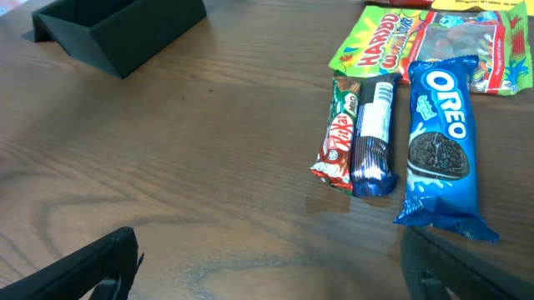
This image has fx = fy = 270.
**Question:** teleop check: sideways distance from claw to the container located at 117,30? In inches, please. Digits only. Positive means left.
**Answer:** 8.1

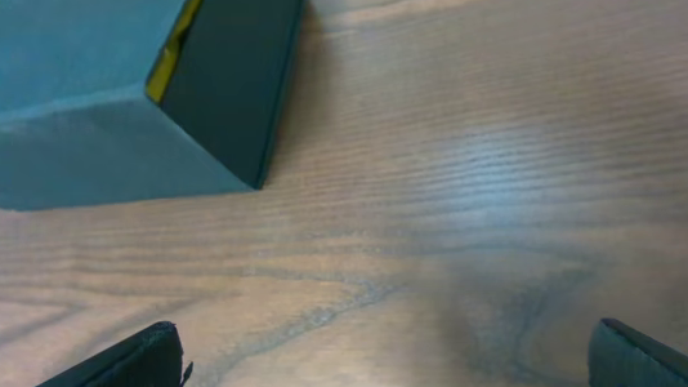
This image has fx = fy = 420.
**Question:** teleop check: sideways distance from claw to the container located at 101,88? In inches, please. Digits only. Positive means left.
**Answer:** 4.8

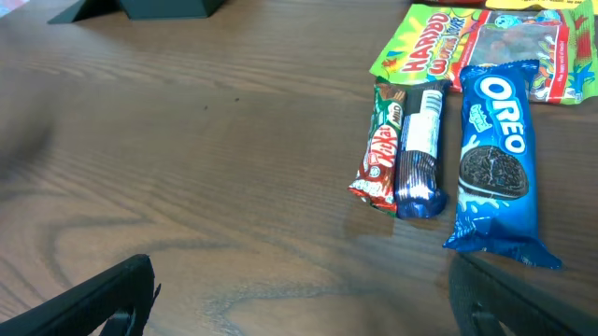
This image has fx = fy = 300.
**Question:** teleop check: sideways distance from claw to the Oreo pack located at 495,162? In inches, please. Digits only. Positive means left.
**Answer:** -5.1

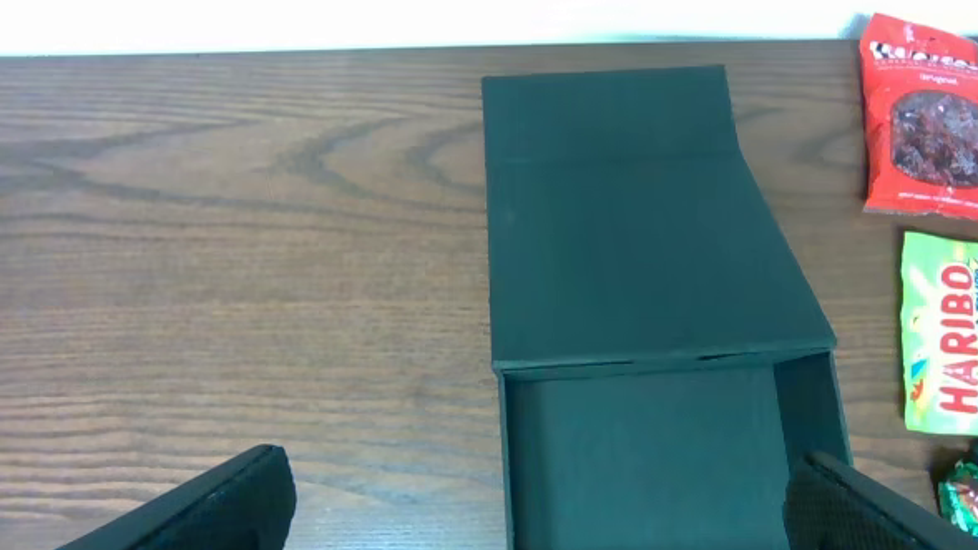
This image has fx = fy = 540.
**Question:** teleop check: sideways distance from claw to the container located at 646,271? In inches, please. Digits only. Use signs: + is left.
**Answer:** -2.8

